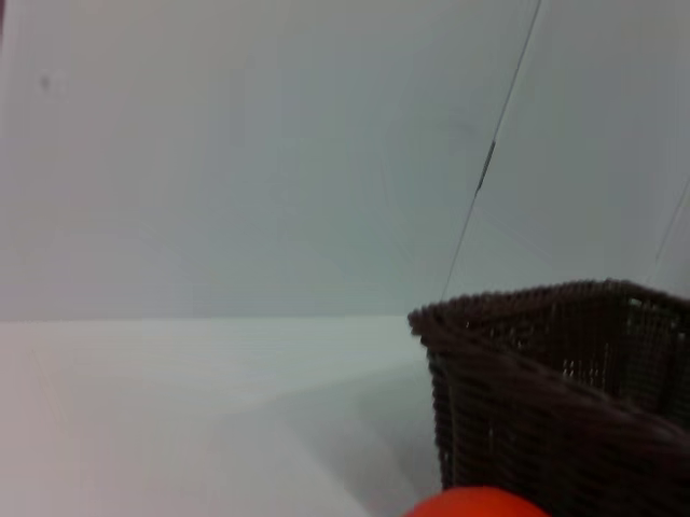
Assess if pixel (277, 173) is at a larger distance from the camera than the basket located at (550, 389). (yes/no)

Yes.

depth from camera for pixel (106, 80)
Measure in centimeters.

Around 41.1 centimeters.

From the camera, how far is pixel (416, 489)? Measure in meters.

Around 0.409 meters.

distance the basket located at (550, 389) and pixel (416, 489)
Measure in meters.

Around 0.149 meters.

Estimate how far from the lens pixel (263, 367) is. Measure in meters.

Around 0.483 meters.

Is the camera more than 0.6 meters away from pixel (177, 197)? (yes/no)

No.

